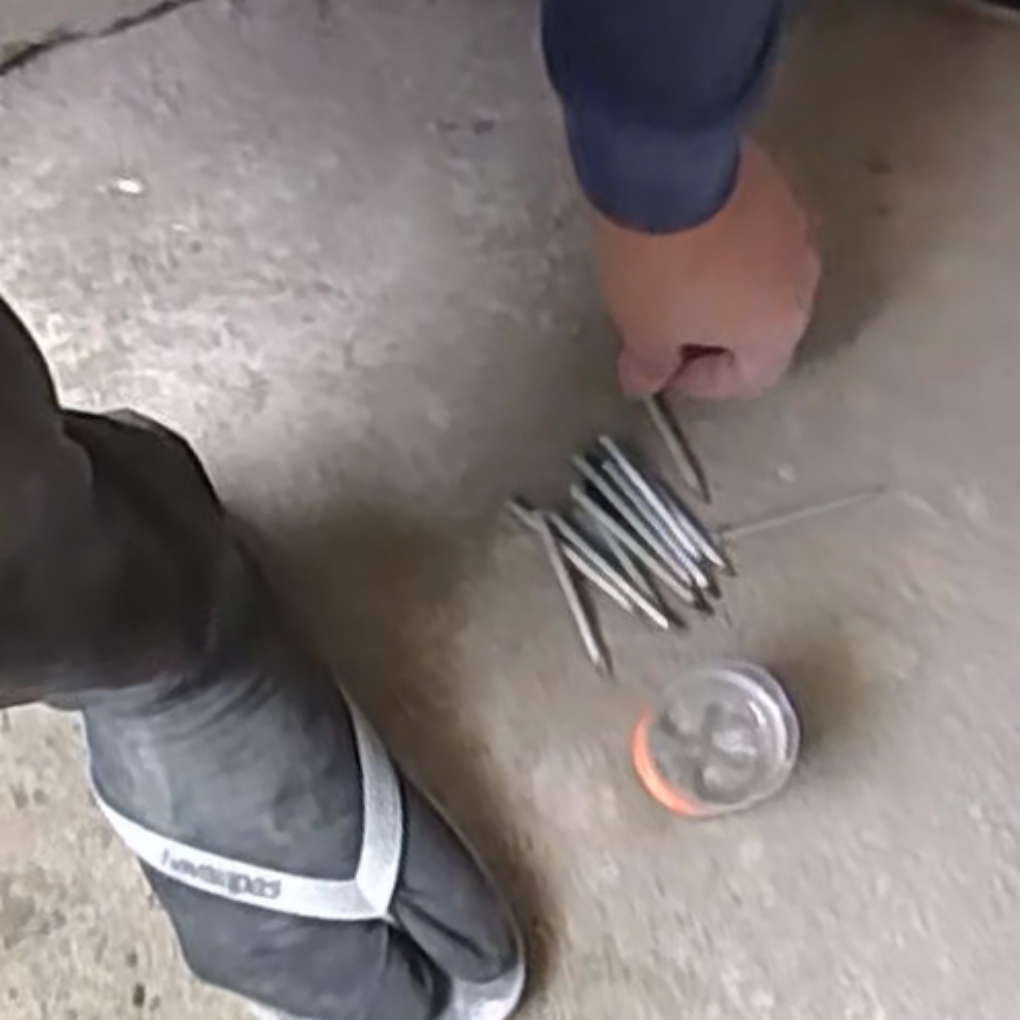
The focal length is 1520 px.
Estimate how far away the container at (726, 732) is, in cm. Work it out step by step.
Endpoints: (630, 741), (802, 741)
Physical span ≈ 6.5 cm
Span in the image = 802 − 630 = 172 px
Distance = focal length × physical span / span in the image = 1520 × 6.5 / 172 = 57.4 cm
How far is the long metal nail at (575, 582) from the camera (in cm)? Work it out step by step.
Endpoints: (538, 506), (610, 678)
Physical span ≈ 7.7 cm
Span in the image = √((610 − 538)² + (678 − 506)²) = 186 px
Distance = focal length × physical span / span in the image = 1520 × 7.7 / 186 = 62.9 cm
